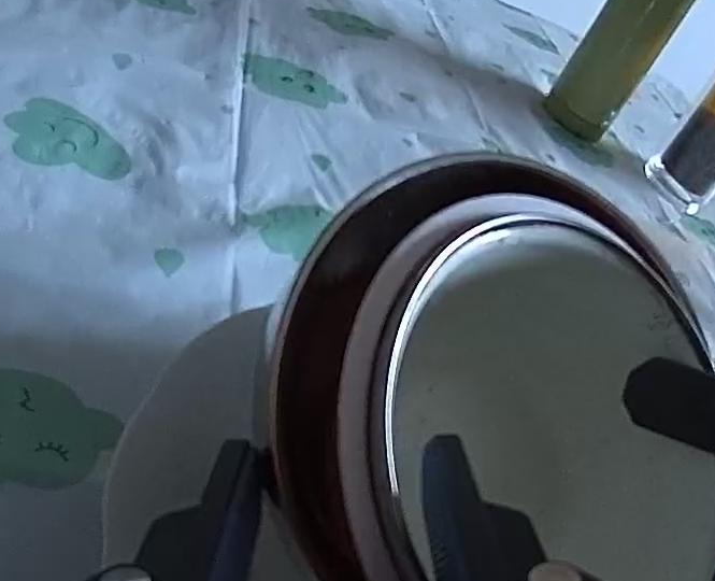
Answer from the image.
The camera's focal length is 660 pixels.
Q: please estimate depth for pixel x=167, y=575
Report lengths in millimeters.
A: around 81 millimeters
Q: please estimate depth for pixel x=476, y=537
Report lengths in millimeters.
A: around 89 millimeters
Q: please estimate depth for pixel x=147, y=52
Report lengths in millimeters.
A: around 339 millimeters
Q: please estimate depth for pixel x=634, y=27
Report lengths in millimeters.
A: around 444 millimeters
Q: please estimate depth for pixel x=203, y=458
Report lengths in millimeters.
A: around 148 millimeters
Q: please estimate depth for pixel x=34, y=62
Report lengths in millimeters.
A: around 294 millimeters
